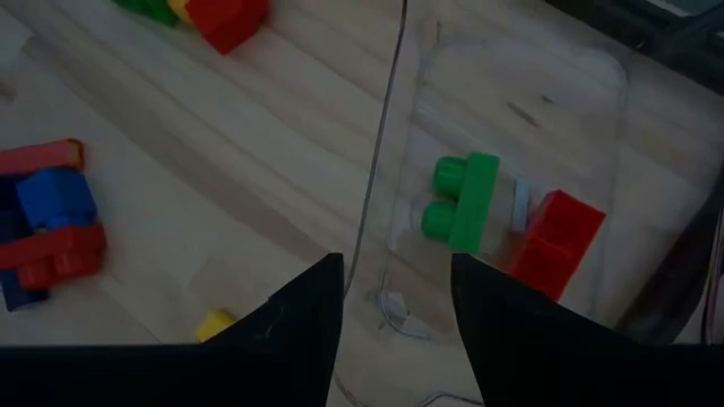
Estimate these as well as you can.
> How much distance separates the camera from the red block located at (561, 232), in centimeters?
Its depth is about 22.3 cm.
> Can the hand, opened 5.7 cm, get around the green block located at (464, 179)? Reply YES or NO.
YES.
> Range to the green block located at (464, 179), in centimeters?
It's roughly 24.1 cm from the lens.
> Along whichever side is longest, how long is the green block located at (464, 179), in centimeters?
Estimated 6.1 cm.
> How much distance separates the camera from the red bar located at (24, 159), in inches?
Estimated at 12.1 in.
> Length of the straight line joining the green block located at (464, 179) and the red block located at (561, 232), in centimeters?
Close to 6.7 cm.
